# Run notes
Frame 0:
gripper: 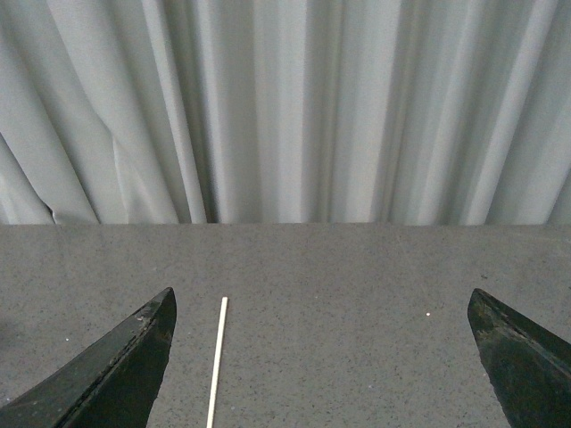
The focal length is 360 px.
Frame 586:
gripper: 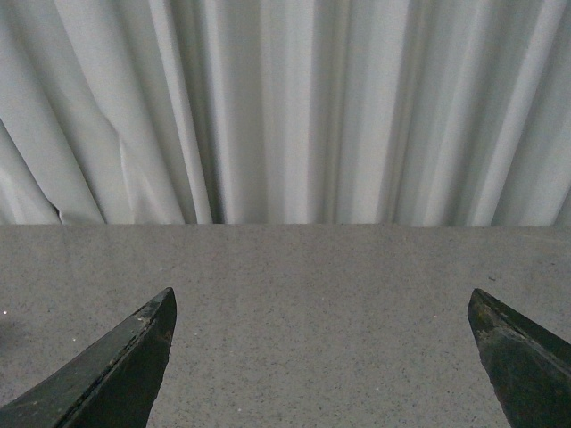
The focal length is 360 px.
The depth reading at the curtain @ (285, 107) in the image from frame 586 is 0.599 m.
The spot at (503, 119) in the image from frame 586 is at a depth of 0.570 m.
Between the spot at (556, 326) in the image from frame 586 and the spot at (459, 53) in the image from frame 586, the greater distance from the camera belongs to the spot at (459, 53) in the image from frame 586.
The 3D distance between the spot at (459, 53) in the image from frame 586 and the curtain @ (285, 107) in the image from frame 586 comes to 0.278 m.
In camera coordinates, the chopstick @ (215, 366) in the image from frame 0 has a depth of 0.408 m.
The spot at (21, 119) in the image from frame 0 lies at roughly 0.546 m from the camera.
